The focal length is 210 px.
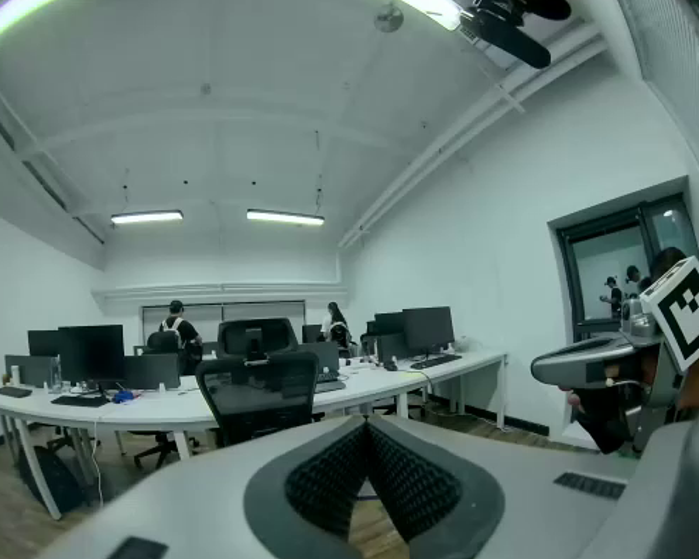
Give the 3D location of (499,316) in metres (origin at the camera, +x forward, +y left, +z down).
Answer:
(1.735, -1.422, 0.322)

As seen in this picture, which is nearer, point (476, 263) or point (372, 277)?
point (476, 263)

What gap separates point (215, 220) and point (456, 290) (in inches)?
172.80

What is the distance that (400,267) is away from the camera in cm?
320.7

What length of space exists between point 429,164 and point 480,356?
226.6cm

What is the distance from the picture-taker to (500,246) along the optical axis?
5.870ft

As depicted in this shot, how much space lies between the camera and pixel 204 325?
3928 mm

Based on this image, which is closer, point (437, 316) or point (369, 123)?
point (437, 316)

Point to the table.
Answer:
[84,415]

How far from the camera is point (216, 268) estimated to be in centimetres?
390.1

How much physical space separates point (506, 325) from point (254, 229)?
452.6 centimetres

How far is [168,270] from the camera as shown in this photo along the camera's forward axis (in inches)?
138.97

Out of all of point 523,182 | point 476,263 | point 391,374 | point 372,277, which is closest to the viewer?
point 391,374

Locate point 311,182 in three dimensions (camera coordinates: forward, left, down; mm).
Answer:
(3446, 634, -1611)

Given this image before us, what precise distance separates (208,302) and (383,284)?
11.039 feet

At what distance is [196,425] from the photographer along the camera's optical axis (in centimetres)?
71.2

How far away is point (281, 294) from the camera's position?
427.4 cm

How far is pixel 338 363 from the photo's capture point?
1.582 metres
